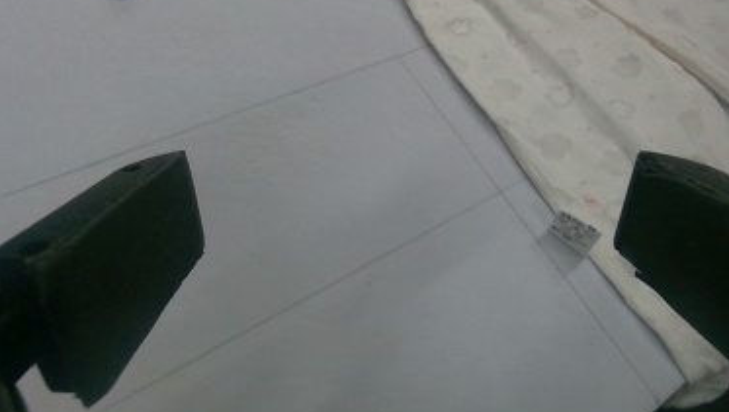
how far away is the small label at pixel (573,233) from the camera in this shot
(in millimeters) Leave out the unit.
180

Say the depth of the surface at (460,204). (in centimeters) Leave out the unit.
19.3

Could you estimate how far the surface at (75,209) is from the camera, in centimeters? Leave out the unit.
6.5

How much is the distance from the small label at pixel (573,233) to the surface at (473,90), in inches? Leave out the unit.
3.5

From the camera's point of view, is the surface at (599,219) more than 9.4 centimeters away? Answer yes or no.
Yes.

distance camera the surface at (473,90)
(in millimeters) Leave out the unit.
220

